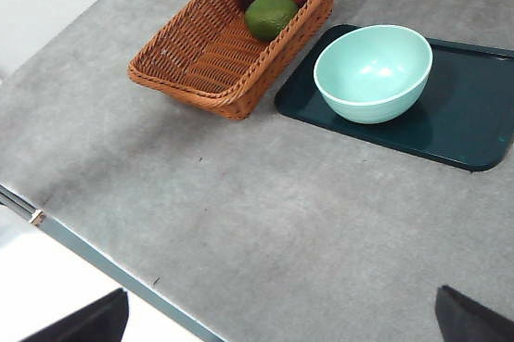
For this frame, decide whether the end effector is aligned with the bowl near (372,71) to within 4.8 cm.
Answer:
Nope.
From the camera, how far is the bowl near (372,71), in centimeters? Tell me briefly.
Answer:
48.3 cm or so.
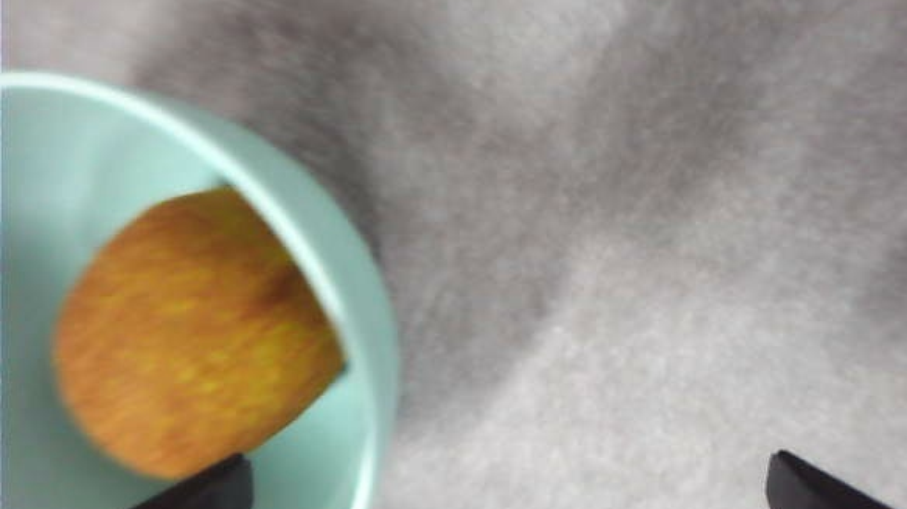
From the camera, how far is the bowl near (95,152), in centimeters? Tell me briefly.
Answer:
17.4 cm or so.
